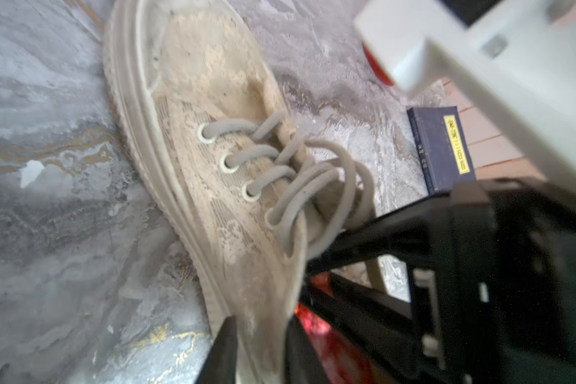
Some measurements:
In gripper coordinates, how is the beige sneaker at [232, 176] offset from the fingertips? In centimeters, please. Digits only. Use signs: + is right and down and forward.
[-1, -4, 4]

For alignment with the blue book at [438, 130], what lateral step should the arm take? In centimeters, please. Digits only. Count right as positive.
27

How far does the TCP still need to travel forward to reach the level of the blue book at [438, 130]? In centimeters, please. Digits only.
30

